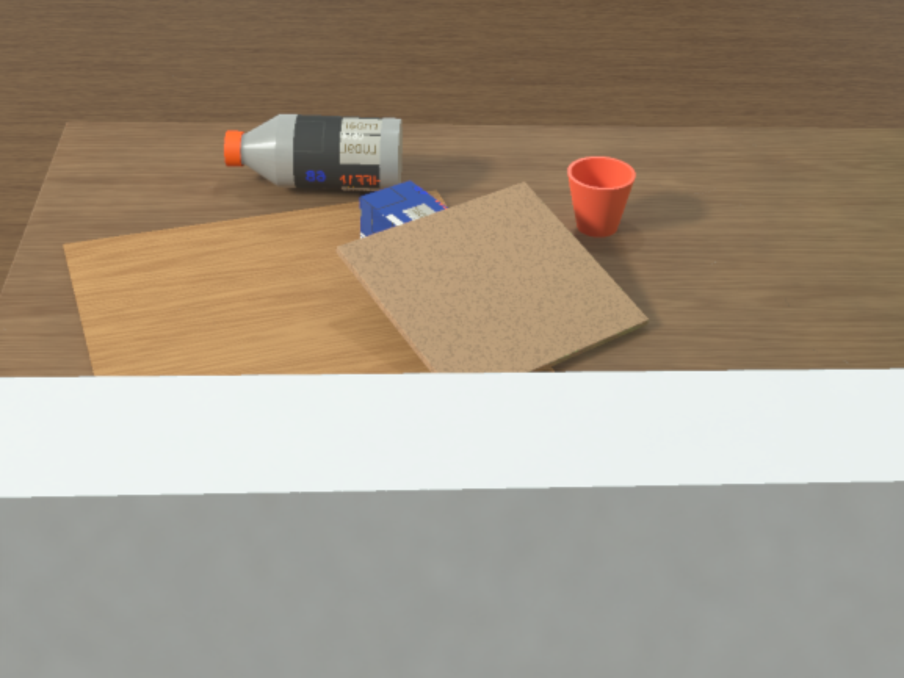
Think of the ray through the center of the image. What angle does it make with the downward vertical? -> 55 deg.
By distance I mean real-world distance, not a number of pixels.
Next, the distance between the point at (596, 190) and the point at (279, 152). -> 26 cm.
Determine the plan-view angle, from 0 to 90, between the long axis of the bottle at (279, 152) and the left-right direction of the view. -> 2 deg.
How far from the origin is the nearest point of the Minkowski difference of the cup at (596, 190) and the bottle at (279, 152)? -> 14 cm.
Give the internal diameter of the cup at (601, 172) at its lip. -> 5 cm.
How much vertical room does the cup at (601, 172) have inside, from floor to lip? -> 5 cm.
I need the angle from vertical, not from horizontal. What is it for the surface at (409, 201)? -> 90 deg.
